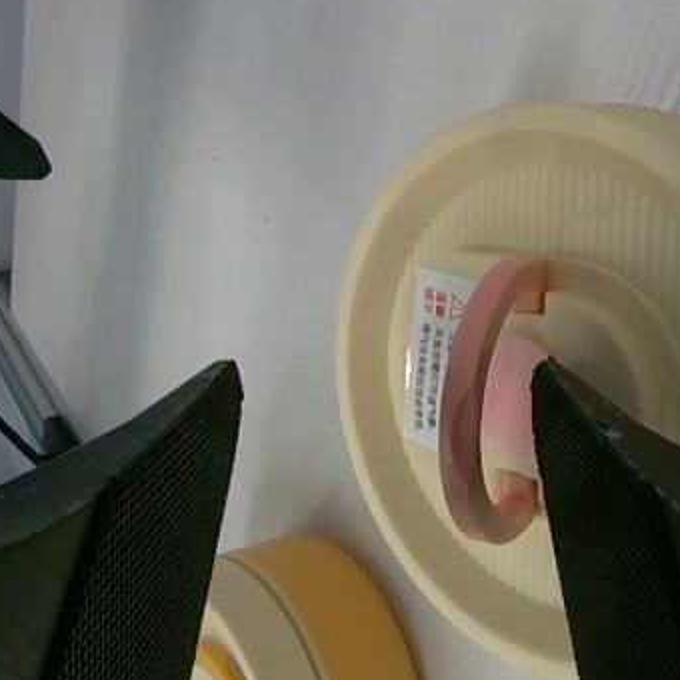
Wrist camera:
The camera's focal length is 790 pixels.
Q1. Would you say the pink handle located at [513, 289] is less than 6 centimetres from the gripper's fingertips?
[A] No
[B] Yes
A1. B

